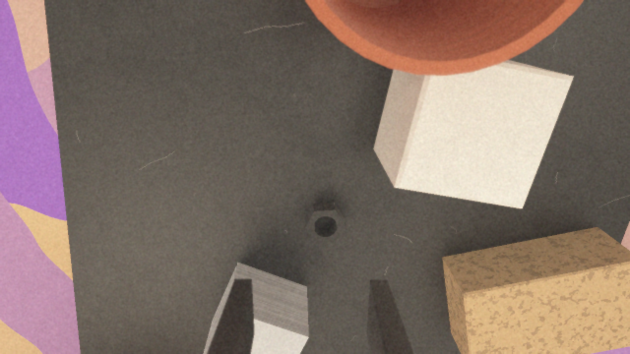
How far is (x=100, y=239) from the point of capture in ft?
0.684

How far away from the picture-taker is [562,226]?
0.216m

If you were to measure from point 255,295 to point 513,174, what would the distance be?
11.7 cm

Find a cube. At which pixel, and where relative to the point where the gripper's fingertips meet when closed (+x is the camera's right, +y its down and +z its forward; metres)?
[470,131], offset (0.052, -0.055, 0.010)

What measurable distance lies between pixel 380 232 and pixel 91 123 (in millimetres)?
137

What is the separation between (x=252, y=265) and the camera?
0.711ft

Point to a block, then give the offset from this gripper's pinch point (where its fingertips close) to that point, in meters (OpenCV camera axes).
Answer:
[272, 312], offset (-0.017, 0.018, 0.056)

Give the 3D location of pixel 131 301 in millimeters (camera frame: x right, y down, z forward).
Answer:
(-91, 62, 221)

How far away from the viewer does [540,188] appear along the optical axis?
20.8 centimetres

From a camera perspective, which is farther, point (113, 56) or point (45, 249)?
point (45, 249)

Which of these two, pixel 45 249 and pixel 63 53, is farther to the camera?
pixel 45 249

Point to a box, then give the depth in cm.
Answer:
(541, 296), 19.2 cm

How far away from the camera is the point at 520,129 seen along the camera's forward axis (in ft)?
0.484

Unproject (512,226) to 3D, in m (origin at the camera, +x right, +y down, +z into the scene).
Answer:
(0.095, 0.024, 0.215)

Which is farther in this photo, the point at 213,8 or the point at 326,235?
the point at 326,235

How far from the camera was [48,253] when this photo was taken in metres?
0.211

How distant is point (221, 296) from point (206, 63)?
0.371 ft

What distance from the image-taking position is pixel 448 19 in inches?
4.99

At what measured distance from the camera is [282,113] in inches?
7.50
